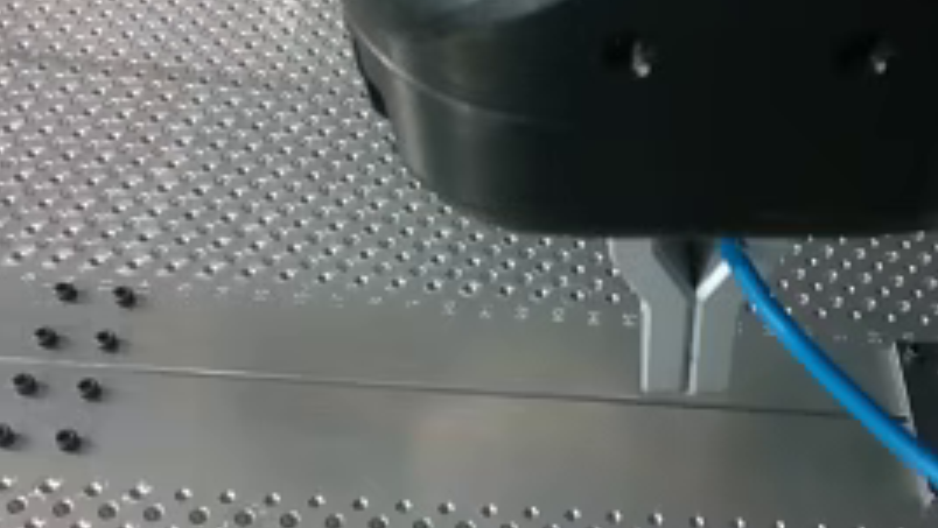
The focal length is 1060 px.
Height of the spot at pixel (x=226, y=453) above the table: 0.0 cm
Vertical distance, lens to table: 44.6 cm
